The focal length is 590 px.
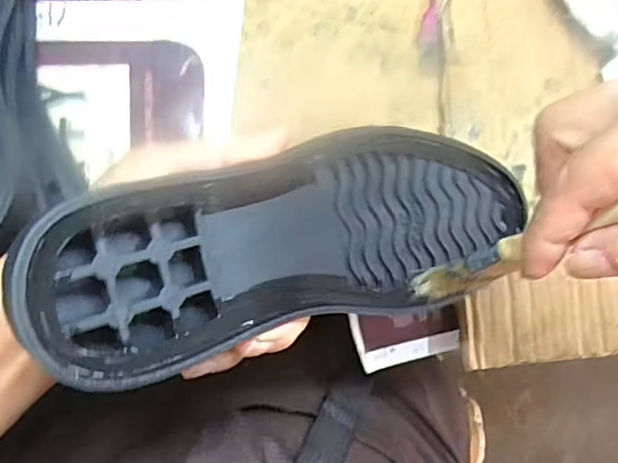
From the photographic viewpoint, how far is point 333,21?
357 millimetres

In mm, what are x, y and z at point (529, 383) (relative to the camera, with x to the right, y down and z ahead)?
(460, 317, 1228)

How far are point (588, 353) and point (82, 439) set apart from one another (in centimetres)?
31.0

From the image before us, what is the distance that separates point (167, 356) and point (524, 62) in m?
0.294

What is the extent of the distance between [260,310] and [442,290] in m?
0.100

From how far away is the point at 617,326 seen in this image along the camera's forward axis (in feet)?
1.215

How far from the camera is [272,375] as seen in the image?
35.9cm

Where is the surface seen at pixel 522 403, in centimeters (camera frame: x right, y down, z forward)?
(44.6, 36.1, 123.1)

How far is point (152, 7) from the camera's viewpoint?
1.153 feet

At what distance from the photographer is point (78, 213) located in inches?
7.25

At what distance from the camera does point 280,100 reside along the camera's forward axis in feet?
1.138

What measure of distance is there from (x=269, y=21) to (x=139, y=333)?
8.63 inches

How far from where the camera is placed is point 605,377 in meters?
1.192

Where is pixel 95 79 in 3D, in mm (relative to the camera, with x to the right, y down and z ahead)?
(-127, -91, 348)

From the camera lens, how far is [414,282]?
0.919ft

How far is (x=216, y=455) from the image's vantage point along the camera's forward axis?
0.970ft

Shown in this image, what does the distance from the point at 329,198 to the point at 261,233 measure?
4.2 cm

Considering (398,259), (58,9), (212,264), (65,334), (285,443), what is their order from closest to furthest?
1. (65,334)
2. (212,264)
3. (398,259)
4. (285,443)
5. (58,9)

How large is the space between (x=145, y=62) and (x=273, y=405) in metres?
0.217

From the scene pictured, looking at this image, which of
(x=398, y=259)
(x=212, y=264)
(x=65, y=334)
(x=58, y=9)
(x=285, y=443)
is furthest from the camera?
(x=58, y=9)

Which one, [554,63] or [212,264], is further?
[554,63]

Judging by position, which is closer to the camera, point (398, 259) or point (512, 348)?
point (398, 259)

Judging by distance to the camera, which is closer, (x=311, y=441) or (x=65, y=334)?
(x=65, y=334)
